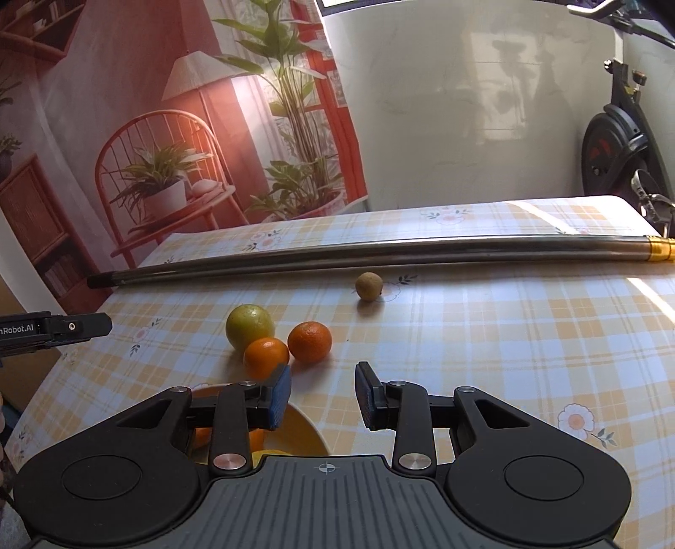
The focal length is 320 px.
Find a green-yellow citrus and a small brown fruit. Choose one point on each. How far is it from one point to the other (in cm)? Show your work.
Green-yellow citrus: pixel (249, 327), depth ≈ 27.8 cm
Small brown fruit: pixel (368, 286), depth ≈ 30.0 cm
Gap in the image plane ≈ 11.6 cm
Depth gap = 30.0 − 27.8 = 2.2 cm
Straight-line distance = √(gap in the image plane² + depth gap²) = √(11.6² + 2.2²) = 11.8 cm
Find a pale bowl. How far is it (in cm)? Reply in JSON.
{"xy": [304, 435], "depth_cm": 19.5}
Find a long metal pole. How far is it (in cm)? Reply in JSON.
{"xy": [379, 251], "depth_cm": 33.3}
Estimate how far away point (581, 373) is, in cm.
17.6
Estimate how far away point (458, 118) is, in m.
1.07
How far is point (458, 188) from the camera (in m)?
1.27
